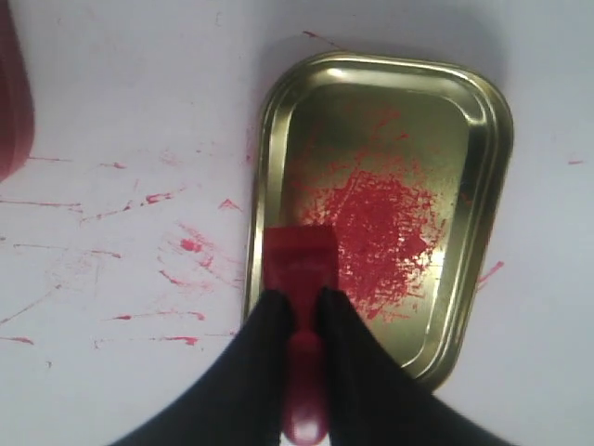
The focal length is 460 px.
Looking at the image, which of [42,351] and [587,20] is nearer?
[587,20]

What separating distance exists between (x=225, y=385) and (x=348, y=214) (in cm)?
10.0

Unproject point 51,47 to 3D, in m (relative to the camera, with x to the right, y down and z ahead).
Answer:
(-0.079, -0.050, 0.149)

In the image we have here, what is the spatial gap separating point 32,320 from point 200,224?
8.0 centimetres

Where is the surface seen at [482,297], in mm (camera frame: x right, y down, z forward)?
(73, 37, 180)

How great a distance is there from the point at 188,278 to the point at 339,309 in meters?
0.089

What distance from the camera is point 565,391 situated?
19.3 centimetres

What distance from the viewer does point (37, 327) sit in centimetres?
18.3

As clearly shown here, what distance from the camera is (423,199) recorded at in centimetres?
16.4

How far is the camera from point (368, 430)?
0.061m

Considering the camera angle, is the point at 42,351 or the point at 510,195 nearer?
the point at 510,195

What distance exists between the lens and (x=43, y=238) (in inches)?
6.70

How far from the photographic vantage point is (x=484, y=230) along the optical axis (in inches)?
6.57

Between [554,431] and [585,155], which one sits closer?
[585,155]

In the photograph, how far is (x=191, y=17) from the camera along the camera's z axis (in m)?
0.145

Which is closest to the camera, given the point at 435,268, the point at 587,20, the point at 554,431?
the point at 587,20

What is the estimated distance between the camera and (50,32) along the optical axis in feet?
0.483

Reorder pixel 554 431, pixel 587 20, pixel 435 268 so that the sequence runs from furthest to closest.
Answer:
pixel 554 431
pixel 435 268
pixel 587 20

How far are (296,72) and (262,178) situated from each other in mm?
38

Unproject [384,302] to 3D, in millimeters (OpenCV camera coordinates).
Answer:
(35, 39, 178)

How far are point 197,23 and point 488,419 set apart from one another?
195mm

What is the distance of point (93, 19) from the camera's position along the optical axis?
14.6 centimetres

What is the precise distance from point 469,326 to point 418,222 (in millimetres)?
52
